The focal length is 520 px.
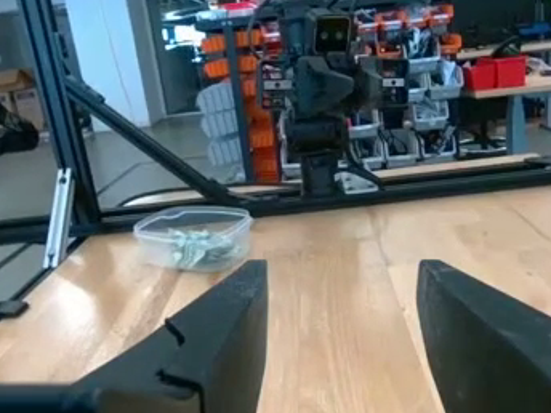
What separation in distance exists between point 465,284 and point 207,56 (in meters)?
2.75

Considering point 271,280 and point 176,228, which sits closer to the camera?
point 271,280

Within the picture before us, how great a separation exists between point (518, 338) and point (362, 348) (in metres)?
0.37

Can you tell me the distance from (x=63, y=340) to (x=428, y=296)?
48.3 centimetres

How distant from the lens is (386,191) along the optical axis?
751 millimetres

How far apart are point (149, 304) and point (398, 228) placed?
12.47 inches

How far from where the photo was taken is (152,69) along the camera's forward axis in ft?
17.51

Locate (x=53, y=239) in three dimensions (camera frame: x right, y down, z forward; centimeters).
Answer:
(-30.1, 4.4, 71.3)

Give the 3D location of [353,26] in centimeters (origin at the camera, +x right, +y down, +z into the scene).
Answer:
(9.1, -21.0, 59.7)

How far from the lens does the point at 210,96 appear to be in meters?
2.74

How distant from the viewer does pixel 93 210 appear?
0.79 meters

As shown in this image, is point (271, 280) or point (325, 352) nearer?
point (325, 352)

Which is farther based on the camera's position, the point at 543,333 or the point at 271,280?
the point at 271,280

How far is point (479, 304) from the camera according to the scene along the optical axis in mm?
81

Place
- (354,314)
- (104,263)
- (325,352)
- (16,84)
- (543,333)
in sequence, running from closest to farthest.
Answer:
(543,333) < (325,352) < (354,314) < (104,263) < (16,84)

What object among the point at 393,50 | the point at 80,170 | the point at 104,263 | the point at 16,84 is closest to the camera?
the point at 104,263

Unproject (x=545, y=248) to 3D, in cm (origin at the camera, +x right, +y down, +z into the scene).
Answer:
(28.9, 4.5, 54.6)

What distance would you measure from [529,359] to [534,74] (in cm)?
249.4

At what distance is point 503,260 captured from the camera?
536 millimetres

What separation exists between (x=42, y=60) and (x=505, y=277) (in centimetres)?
64.1

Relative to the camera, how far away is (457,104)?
2.27m

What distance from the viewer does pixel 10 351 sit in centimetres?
50.1

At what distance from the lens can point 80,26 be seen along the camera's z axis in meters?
5.21
